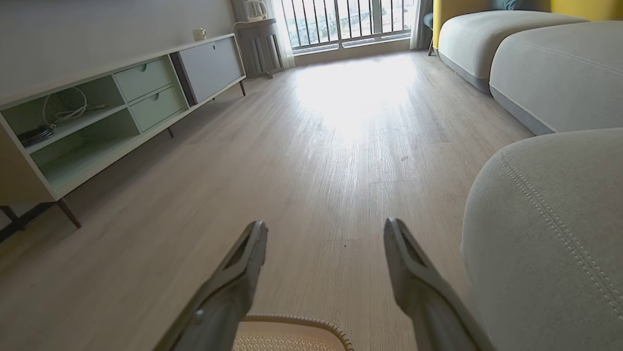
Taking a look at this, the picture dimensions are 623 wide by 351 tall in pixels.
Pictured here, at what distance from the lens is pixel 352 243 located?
0.819 m

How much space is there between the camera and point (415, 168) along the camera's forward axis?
109.8cm

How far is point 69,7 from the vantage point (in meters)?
1.541

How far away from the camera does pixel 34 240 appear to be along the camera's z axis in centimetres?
117.6

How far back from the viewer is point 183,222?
107.9cm

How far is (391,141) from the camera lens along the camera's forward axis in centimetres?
134.2

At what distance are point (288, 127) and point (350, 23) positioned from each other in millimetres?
2376

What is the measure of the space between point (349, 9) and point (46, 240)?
3.478 m

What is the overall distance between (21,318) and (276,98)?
201.5 cm

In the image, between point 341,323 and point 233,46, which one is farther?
point 233,46

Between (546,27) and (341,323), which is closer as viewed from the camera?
(341,323)

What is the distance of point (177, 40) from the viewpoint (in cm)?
236.6

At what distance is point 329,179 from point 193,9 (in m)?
2.329

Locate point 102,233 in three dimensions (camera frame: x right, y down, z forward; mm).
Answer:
(-791, 220, 1123)

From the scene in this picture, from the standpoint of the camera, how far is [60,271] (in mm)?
966

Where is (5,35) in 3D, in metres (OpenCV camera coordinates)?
(-1.314, -0.602, 1.251)

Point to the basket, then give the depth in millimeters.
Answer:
[300,348], 440 millimeters

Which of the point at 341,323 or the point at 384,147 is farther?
the point at 384,147
